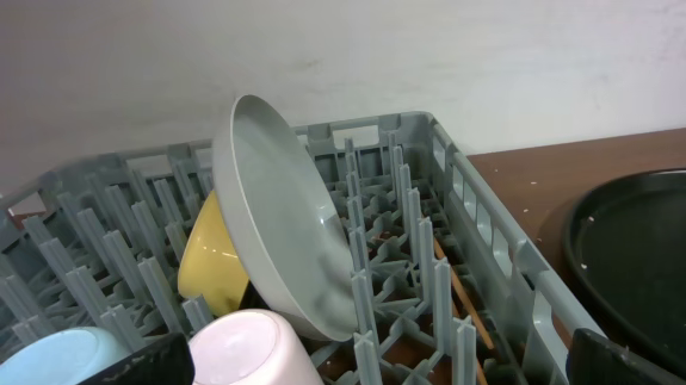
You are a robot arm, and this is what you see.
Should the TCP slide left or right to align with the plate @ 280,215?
left
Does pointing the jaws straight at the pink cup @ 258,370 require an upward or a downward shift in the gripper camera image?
down
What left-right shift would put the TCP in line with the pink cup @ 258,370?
2.3 inches to the left
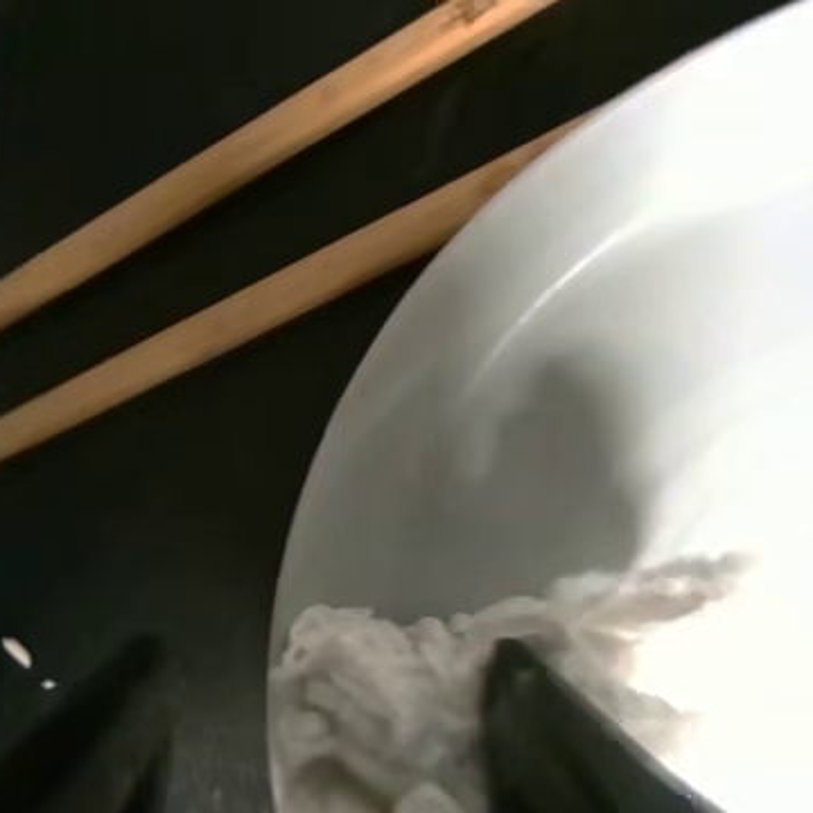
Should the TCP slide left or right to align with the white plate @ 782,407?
right
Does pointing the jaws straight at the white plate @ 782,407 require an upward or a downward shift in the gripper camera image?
up
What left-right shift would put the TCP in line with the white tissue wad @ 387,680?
0.3 inches to the right
